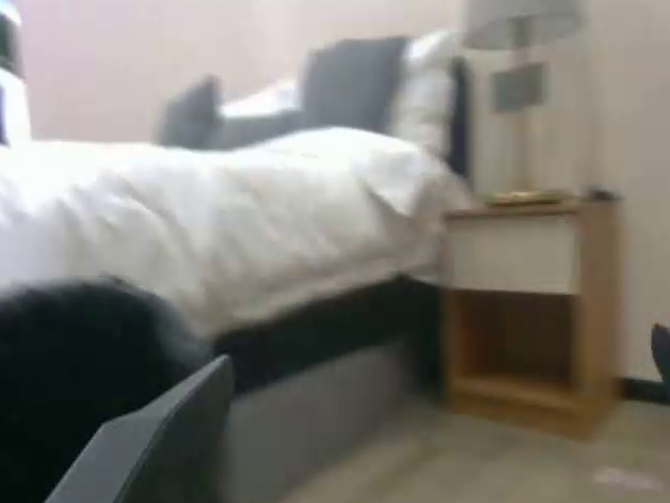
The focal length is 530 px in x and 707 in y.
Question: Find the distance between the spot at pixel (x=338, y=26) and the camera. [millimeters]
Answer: 2168 millimeters

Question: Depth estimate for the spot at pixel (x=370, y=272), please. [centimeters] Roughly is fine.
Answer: 127 centimeters

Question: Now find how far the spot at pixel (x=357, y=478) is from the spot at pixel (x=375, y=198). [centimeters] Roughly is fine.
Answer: 50 centimeters

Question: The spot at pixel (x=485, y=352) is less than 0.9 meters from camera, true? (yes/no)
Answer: no

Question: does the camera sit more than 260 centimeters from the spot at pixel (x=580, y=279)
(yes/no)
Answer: no

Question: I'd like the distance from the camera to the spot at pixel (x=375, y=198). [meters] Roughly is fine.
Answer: 1.27 meters

